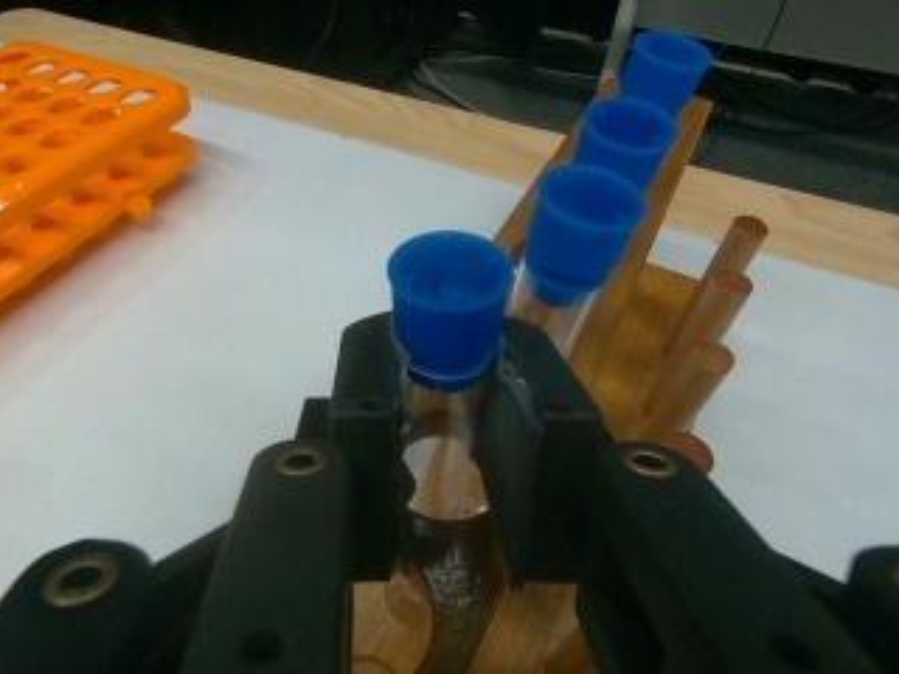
If the camera swivels sideways, in which direction, right or left, does the blue cap at pixel (588, 214) get centred before it is lost? Answer: Right.
Which image direction, right or left, takes a centred tool away from the blue cap at pixel (588, 214)? Answer: Left.
